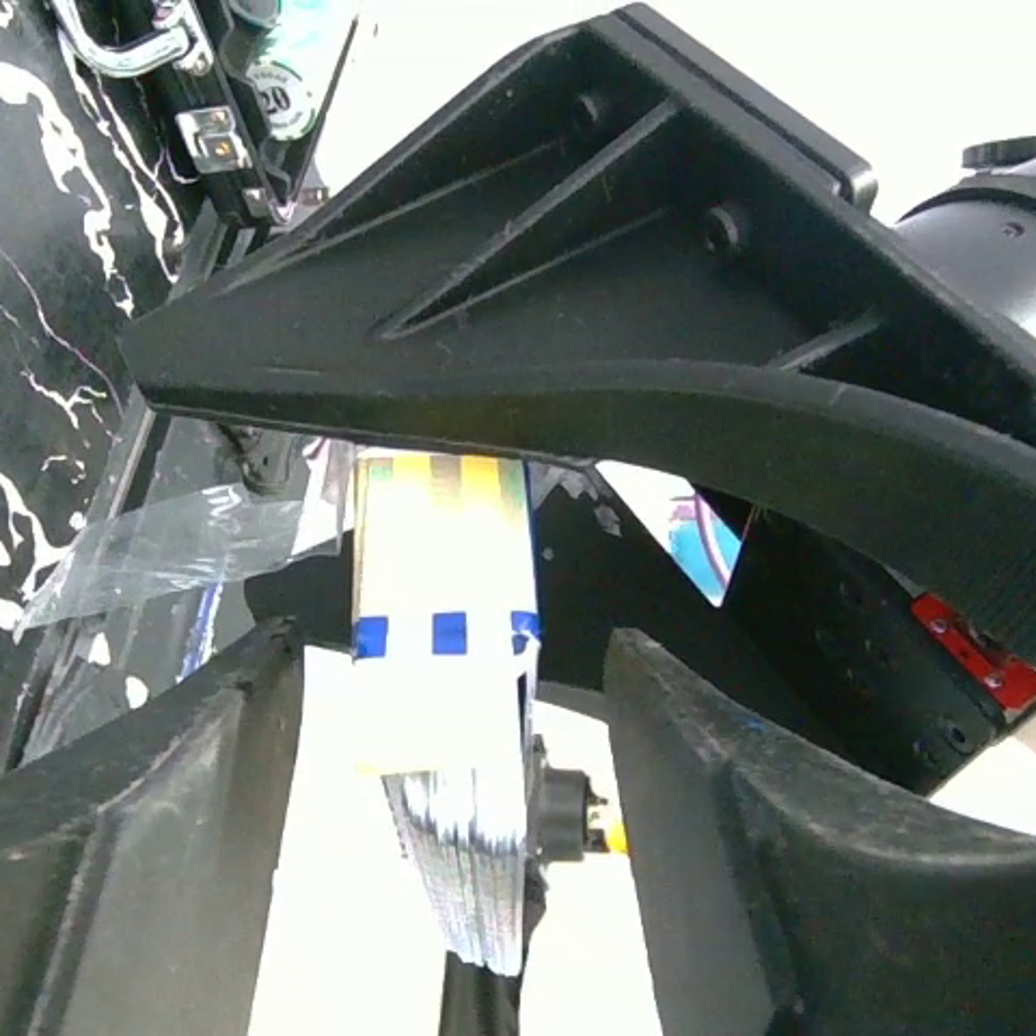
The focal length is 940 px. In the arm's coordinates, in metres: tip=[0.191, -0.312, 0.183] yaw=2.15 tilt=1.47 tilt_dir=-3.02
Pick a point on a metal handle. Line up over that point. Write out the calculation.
Metal handle: pixel (180, 48)
Where the gripper would land: (449, 637)
Offset right in the image ≈ 0.120 m, after correcting for the viewing angle (in raw pixels, the point is left of the landing spot)
Offset up in the image ≈ 0.232 m
Image right, in the arm's axes = (cos(yaw), sin(yaw)) = (cos(2.15), sin(2.15)) = (-0.547, 0.837)
Image up, in the arm's axes = (-sin(yaw), cos(yaw)) = (-0.837, -0.547)
Move = offset right × image right + offset up × image up = 0.120 × (-0.547, 0.837) + 0.232 × (-0.837, -0.547) = (-0.260, -0.026) m
New position = tip + move = (0.191, -0.312) + (-0.260, -0.026) = (-0.069, -0.338) m
Length of the move = √((-0.260)² + (-0.026)²) = 0.261 m
Lined up before moving (within 0.02 m)? 0.261 ≥ 0.02, so no
